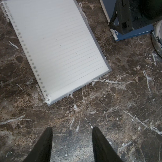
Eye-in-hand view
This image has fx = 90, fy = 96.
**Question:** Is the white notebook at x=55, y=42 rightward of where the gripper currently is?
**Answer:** No.

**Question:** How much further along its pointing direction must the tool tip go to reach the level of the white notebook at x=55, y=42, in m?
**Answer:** 0.189 m or so.

